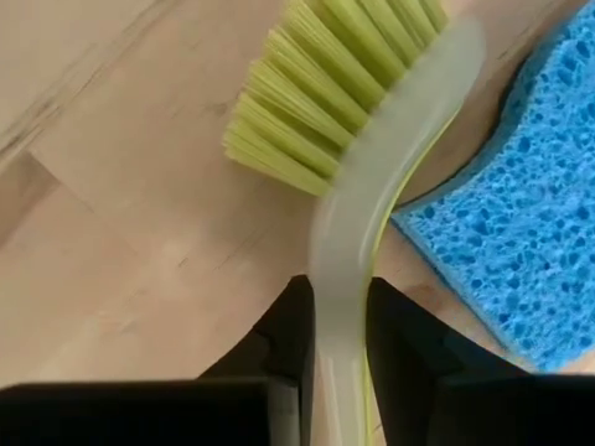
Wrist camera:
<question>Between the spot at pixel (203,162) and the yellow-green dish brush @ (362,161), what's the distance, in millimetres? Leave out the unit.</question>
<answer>47</answer>
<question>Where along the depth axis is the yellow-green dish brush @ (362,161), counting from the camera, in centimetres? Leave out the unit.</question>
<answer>9.2</answer>
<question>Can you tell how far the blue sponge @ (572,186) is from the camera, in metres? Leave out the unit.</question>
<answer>0.109</answer>
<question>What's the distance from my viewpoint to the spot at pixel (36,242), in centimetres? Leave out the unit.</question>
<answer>11.0</answer>
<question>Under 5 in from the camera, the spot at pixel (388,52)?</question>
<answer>yes</answer>
